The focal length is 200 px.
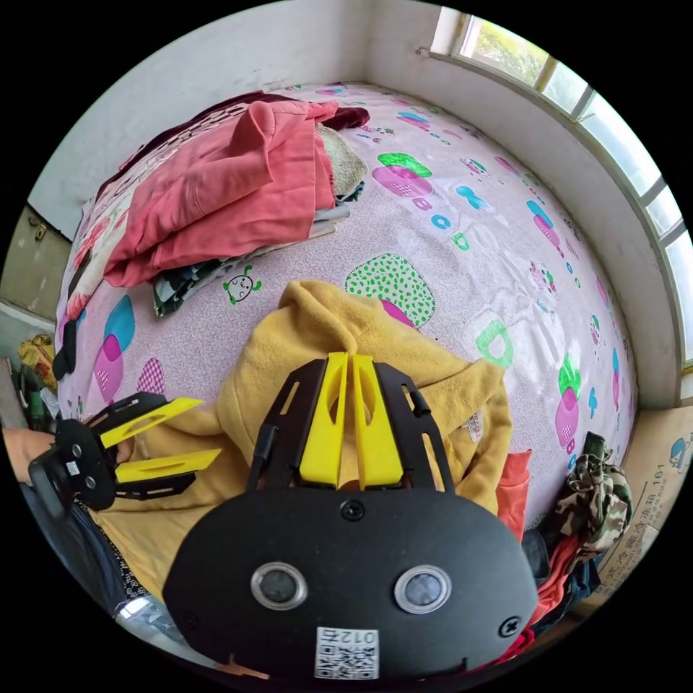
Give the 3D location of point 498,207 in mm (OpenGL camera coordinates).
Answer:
(472, 443, -422)

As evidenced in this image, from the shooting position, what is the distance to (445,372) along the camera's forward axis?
9.79 inches

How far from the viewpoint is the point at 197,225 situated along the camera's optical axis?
7.73 inches

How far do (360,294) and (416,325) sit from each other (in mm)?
108

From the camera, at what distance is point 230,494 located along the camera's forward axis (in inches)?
8.67

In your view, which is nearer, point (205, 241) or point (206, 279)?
point (205, 241)

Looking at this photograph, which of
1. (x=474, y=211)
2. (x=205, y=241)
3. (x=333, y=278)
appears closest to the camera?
(x=205, y=241)

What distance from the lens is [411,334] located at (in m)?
0.248

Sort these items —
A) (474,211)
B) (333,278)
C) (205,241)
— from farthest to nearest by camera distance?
(474,211) → (333,278) → (205,241)

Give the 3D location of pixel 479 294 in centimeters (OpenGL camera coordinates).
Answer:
(27.2, 11.5, -35.0)

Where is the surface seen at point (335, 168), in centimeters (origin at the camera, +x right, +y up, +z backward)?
(-1.6, 28.8, -24.2)

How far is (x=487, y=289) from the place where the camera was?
35.4 centimetres

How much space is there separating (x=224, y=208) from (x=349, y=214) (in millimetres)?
207

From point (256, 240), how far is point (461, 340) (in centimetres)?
37.0

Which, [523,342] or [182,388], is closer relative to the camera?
[182,388]

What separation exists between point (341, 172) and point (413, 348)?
287 mm

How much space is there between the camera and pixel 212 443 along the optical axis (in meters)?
0.236

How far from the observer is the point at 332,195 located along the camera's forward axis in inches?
9.85

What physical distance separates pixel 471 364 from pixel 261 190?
38.0 cm

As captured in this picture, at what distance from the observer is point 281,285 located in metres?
0.324

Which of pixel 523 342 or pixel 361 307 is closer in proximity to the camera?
pixel 361 307

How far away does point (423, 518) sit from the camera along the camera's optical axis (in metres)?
0.041

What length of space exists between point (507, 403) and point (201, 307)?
0.567m
